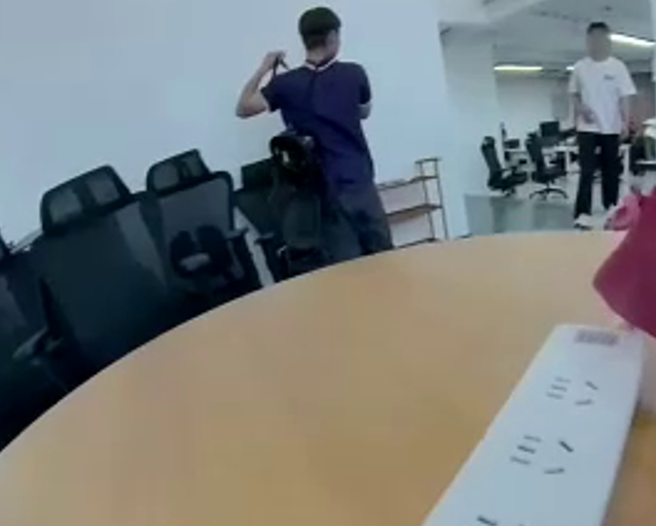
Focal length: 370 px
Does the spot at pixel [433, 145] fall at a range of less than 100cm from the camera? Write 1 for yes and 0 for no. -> 0
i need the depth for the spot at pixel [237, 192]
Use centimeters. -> I'd say 249.4cm.
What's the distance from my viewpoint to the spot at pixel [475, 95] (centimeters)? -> About 537.8cm.
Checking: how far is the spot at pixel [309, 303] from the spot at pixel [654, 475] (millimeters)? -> 394mm or so.
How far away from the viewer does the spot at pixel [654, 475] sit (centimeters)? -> Roughly 10.5cm.
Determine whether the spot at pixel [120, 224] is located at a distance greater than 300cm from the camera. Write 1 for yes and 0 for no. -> 0
